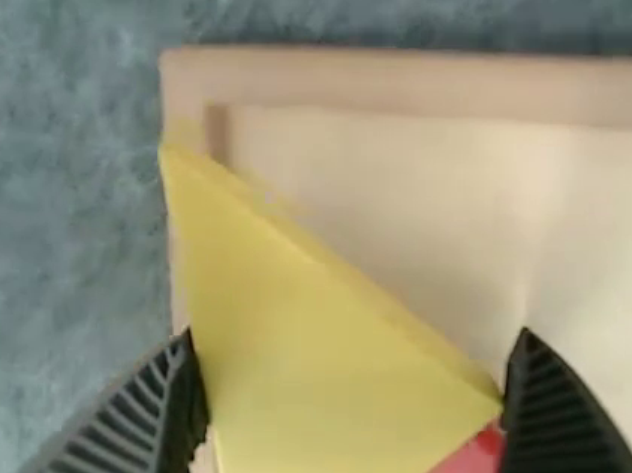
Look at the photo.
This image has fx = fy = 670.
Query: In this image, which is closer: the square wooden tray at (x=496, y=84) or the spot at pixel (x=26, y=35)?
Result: The square wooden tray at (x=496, y=84).
